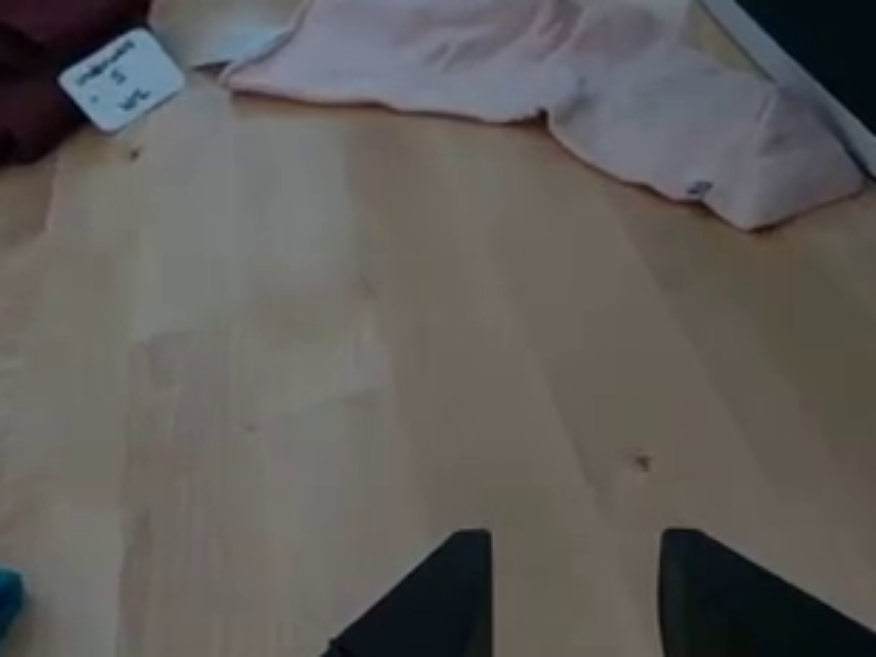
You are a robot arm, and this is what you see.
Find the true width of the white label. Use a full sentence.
From the image, the width of the white label is estimated at 1.9 inches.
